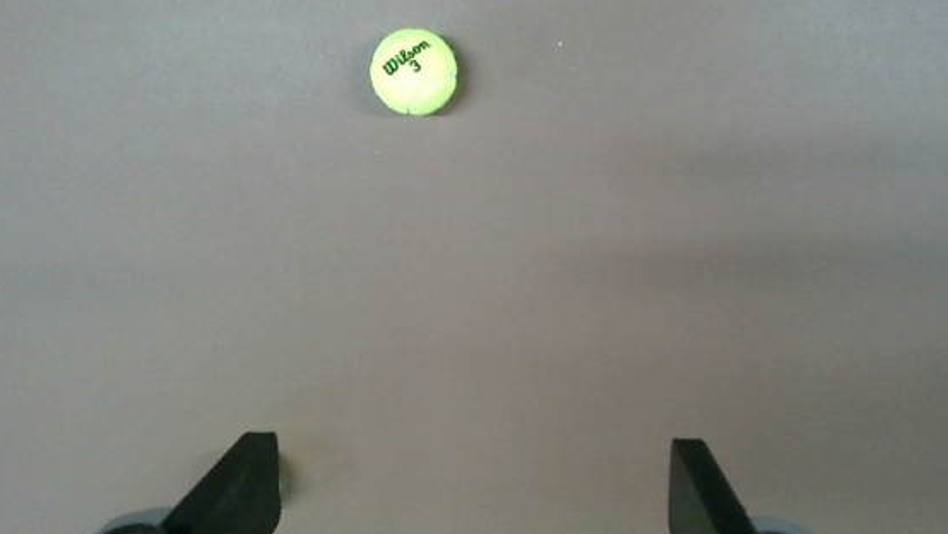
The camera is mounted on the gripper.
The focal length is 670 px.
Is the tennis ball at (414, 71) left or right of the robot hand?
left

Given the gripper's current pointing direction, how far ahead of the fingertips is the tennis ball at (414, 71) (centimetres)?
35.8

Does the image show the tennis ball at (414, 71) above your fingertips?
yes

